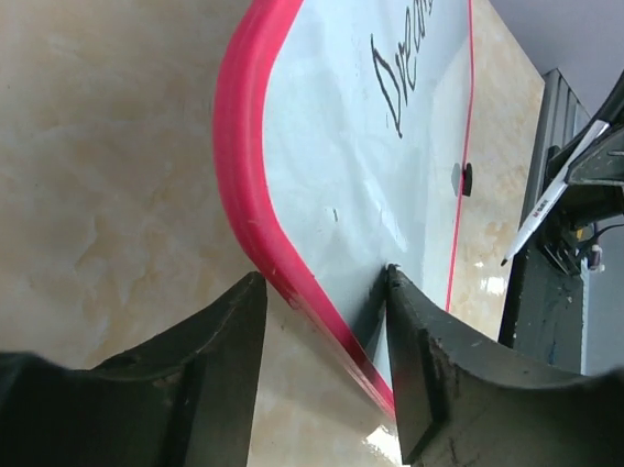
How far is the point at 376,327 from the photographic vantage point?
0.480 ft

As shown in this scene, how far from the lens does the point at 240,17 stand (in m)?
0.302

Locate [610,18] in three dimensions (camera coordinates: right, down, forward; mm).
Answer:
(448, -324, 625)

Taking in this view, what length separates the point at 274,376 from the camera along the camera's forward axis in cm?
24.4

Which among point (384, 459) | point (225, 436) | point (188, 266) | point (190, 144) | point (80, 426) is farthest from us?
point (384, 459)

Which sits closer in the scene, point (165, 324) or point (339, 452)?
point (165, 324)

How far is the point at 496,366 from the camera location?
7.7 centimetres

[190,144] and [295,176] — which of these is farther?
[190,144]

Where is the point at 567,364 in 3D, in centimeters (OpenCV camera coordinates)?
(26.5, 13.6, 43.8)

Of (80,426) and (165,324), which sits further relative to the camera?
(165,324)

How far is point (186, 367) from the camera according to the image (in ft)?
0.234

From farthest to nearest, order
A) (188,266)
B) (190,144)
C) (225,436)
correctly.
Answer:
(190,144) → (188,266) → (225,436)

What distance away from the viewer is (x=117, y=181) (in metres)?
0.220

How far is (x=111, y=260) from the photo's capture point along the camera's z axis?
0.685ft

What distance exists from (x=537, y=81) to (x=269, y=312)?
0.608 metres

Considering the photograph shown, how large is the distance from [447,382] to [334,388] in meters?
0.205

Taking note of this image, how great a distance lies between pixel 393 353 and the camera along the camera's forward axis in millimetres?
128

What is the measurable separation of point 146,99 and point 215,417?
0.206 meters

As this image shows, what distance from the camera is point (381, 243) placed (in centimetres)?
15.2

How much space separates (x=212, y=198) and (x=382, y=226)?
13.0cm

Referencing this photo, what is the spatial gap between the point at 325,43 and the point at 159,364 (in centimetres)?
8.6

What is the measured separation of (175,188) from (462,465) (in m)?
0.208

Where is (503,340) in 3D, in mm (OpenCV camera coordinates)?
(179, 100, 397)
